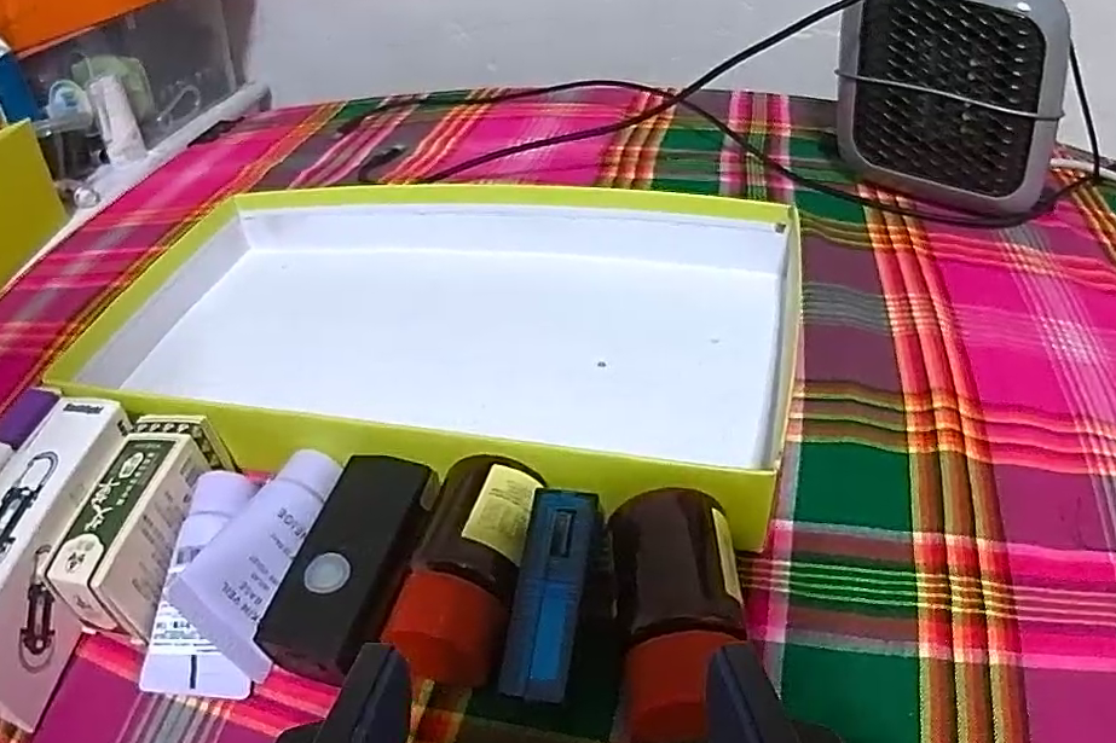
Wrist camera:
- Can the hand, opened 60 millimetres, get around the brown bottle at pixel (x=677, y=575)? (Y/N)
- Y
